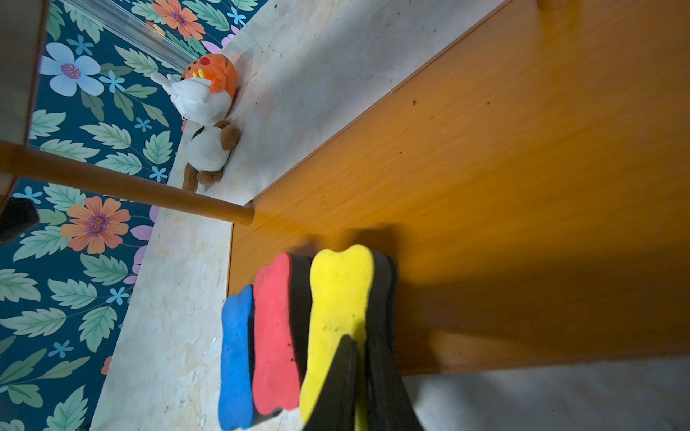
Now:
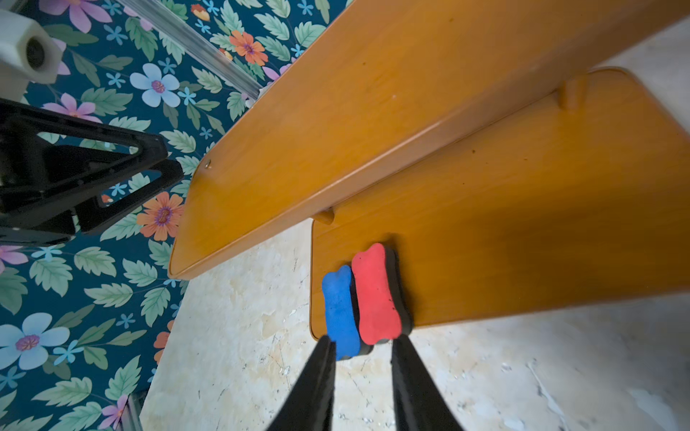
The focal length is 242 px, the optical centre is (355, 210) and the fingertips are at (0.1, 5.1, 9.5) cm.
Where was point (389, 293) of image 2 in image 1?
[289, 333]
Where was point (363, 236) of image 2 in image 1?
[281, 239]
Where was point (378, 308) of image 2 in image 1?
[276, 357]
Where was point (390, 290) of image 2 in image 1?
[291, 328]
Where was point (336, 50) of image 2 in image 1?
out of view
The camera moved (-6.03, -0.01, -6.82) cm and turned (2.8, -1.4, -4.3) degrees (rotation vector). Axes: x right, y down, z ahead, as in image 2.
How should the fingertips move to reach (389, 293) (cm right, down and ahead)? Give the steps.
Match in image 1: (289, 333)
Lens distortion: small
Without the rotation = (289, 333) rotated by (-2.8, 1.4, 4.3) degrees = (284, 342)
Shift in x = 284 - 389 = -105 px
Pixels from centre = 284 - 355 = -71 px
Depth = (focal length * move right - pixels from centre * move ahead) / shift = (242 * (-6.03) - (-71) * (-6.82)) / (-105) = (-1459.26 - 484.22) / (-105) = -1943.48 / (-105) = 18.5 cm
Right of the camera ~ 2.6 cm
Down from the camera ~ 6.0 cm
Offset = (right, down, depth) - fingertips = (2.6, 6.0, 18.5) - (0.1, 5.1, 9.5) = (2.5, 0.9, 9.0) cm
If I closed now, would that point be between the fingertips? no
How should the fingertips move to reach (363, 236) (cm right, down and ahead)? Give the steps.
Match in image 1: (281, 239)
Lens distortion: small
Without the rotation = (281, 239) rotated by (-2.8, 1.4, 4.3) degrees = (285, 245)
Shift in x = 285 - 363 = -78 px
Pixels from centre = 285 - 355 = -70 px
Depth = (focal length * move right - pixels from centre * move ahead) / shift = (242 * (-6.03) - (-70) * (-6.82)) / (-78) = (-1459.26 - 477.4) / (-78) = -1936.66 / (-78) = 24.8 cm
Right of the camera ~ 0.8 cm
Down from the camera ~ 2.5 cm
Offset = (right, down, depth) - fingertips = (0.8, 2.5, 24.8) - (0.1, 5.1, 9.5) = (0.7, -2.6, 15.3) cm
If I closed now, would that point be between the fingertips? no
